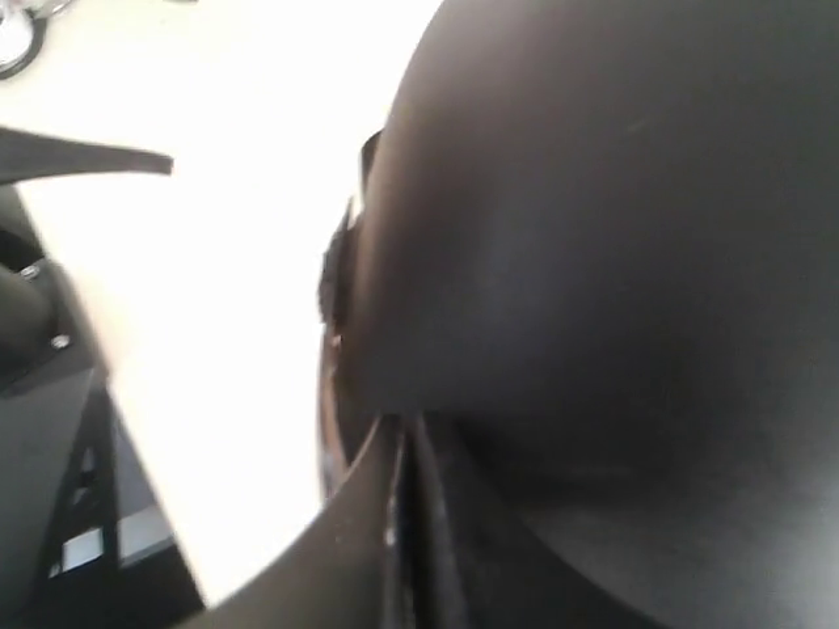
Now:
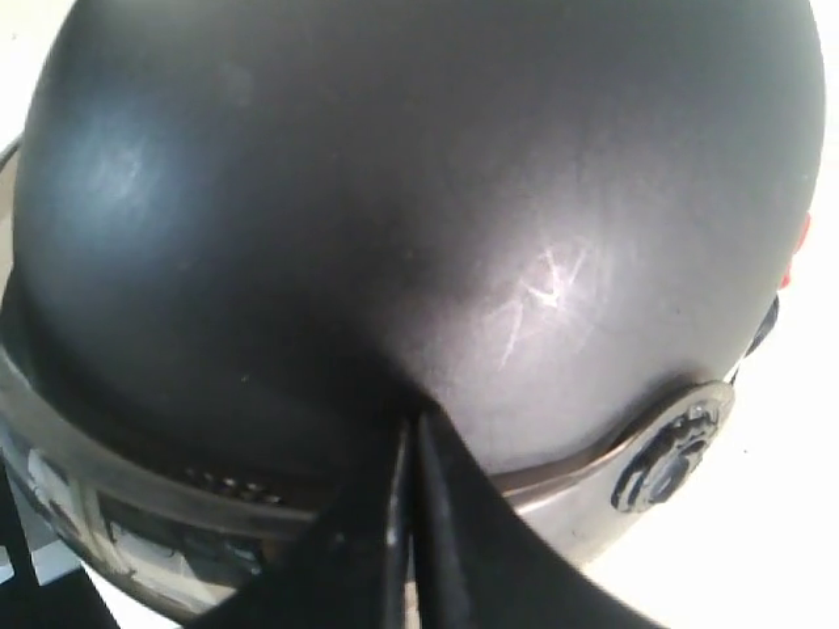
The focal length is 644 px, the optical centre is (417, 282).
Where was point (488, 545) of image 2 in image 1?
on the gripper
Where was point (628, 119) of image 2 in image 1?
out of view
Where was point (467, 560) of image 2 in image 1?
on the gripper
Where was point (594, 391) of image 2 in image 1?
out of view
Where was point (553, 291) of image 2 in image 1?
out of view
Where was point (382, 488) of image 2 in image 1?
on the gripper
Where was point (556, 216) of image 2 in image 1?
out of view
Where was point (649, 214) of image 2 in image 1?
out of view
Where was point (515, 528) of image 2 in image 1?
on the gripper
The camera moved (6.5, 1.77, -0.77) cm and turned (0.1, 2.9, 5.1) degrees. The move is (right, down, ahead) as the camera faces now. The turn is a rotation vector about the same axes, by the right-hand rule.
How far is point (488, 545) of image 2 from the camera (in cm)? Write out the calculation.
Same point in image 1: it moves with the camera, so can't triangulate
Depth ≈ 7.5 cm
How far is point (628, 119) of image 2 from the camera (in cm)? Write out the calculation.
Same point in image 1: out of view, so can't triangulate
Depth ≈ 12.1 cm
